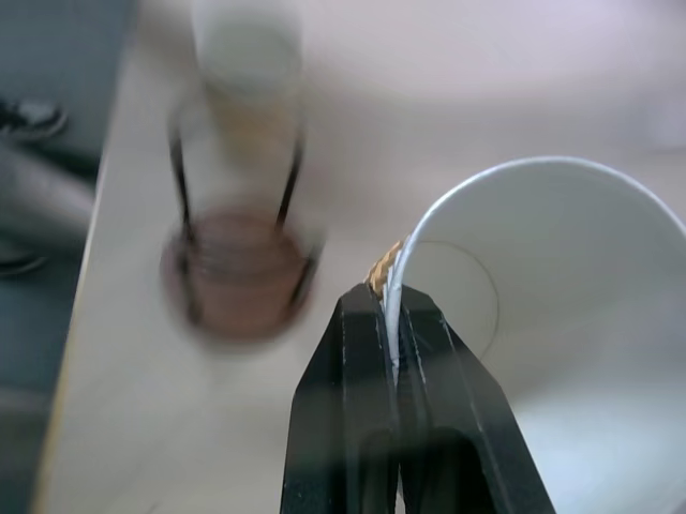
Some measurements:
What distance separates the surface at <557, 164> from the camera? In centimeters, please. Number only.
7.7

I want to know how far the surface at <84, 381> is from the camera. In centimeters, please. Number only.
25.1

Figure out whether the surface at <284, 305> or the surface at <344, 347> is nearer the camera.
surface at <344, 347>

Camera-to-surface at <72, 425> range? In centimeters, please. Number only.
24.2

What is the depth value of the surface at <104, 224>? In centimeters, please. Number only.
28.8

